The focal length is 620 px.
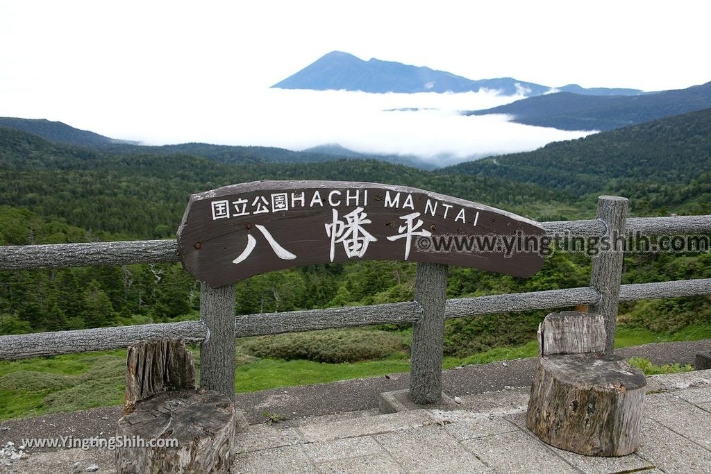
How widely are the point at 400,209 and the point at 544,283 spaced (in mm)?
5916

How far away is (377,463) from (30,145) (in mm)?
82590

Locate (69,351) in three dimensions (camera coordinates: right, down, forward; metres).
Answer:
(-1.44, 0.58, 3.11)

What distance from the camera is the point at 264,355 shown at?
26.5 ft

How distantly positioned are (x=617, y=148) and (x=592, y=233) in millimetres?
72909

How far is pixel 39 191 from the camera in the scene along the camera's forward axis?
138 feet

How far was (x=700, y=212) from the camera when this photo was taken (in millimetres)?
10914

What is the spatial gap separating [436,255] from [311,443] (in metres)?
1.24

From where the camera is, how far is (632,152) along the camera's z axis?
67375 mm

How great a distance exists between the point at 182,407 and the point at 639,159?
68993 mm

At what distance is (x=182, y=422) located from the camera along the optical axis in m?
2.63

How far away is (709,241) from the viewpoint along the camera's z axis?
7.86 meters

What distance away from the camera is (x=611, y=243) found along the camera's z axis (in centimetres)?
403

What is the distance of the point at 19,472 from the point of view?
9.58 feet

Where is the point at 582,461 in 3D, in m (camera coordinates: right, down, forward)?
(1.09, 1.08, 2.96)

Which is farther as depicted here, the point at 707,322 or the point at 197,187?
the point at 197,187

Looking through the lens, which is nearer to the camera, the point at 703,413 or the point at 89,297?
the point at 703,413

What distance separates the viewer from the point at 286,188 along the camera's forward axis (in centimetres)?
318

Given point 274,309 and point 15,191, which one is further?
point 15,191

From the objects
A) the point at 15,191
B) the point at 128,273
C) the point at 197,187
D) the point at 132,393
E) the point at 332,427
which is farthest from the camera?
the point at 197,187

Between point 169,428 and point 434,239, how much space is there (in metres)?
1.73

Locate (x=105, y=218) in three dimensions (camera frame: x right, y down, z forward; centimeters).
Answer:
(-1453, -105, 3597)

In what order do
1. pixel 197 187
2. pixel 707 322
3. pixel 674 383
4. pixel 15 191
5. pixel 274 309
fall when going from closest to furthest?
pixel 674 383 < pixel 707 322 < pixel 274 309 < pixel 15 191 < pixel 197 187
